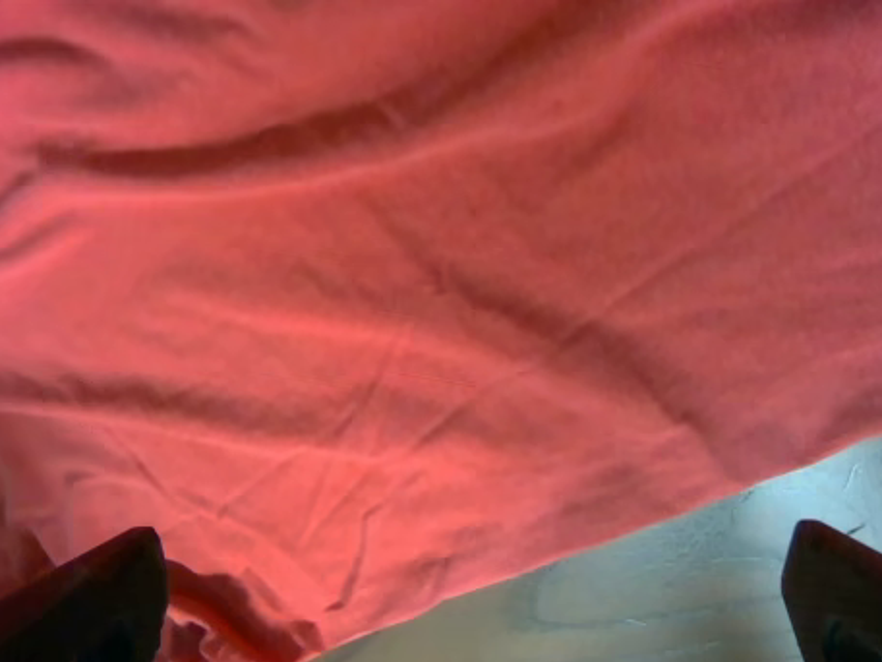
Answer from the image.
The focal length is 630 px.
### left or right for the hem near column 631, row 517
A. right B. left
A

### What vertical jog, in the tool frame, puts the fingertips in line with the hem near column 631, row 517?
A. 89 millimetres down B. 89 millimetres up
A

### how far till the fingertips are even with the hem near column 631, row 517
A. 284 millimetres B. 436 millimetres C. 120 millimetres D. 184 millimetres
C

